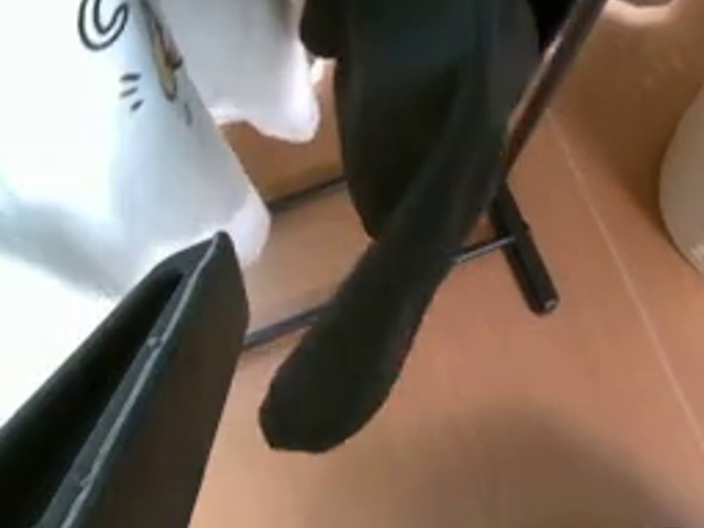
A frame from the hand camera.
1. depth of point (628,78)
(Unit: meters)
1.479 meters
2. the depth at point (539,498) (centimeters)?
126.9 centimeters
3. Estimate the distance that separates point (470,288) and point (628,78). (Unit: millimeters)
471 millimeters
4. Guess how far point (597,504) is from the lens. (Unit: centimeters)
126.4 centimeters
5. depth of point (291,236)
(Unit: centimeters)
134.6 centimeters
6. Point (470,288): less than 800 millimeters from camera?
no
